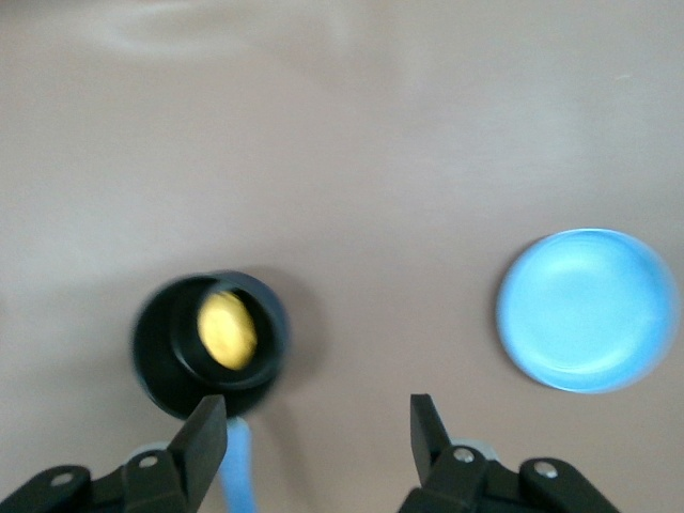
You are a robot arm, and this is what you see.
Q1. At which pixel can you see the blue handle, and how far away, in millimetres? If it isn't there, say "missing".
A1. (x=237, y=471), 530 mm

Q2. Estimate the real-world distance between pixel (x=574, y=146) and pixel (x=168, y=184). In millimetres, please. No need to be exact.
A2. 505 mm.

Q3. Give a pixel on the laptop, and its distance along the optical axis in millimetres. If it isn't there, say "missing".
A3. missing

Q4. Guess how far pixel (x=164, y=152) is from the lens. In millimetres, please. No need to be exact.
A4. 520 mm.

